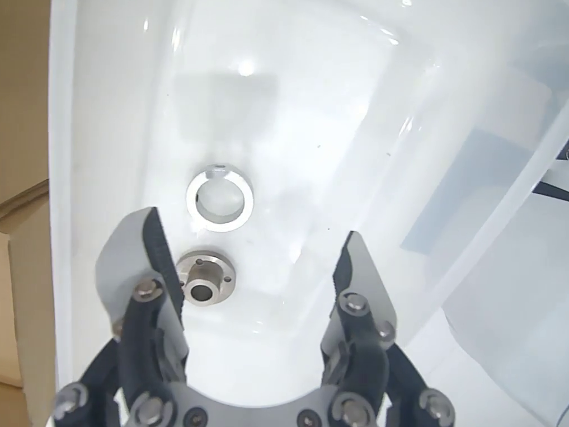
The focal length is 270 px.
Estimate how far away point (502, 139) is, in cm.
19.2
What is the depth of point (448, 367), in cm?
44.4
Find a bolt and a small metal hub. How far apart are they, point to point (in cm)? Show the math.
Bolt: at (73, 397), depth ≈ 6.8 cm
Small metal hub: at (207, 276), depth ≈ 22.0 cm
Offset in the image plane ≈ 1.4 cm
Depth offset = 22.0 - 6.8 = 15.2 cm
Distance = √(offset in the image plane² + depth offset²) = √(1.4² + 15.2²) = 15.3 cm
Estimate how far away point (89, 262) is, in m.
0.24
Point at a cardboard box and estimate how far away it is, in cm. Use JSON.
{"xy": [0, 135], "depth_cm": 13.0}
